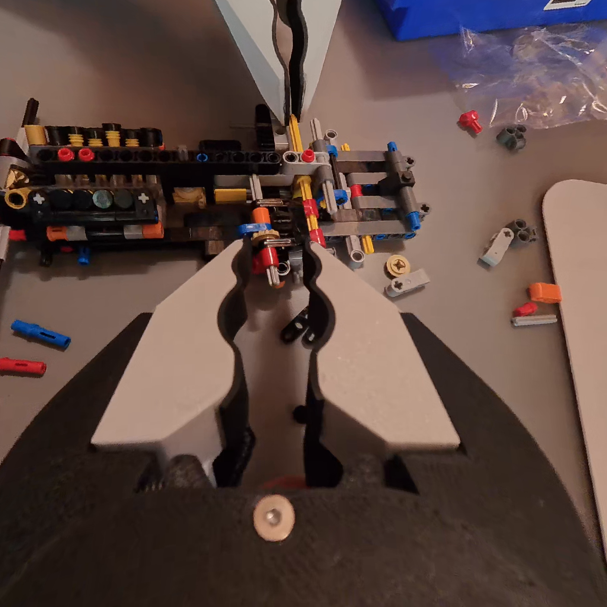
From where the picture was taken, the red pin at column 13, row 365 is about 14 centimetres away.
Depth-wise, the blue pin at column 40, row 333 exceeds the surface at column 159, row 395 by 7 centimetres.
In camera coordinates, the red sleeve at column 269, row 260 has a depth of 15 centimetres.
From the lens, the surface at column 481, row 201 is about 21 centimetres away.
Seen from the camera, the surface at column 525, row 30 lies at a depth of 26 centimetres.
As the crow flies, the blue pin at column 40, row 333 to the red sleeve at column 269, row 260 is 10 centimetres.
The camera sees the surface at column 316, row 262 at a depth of 12 centimetres.
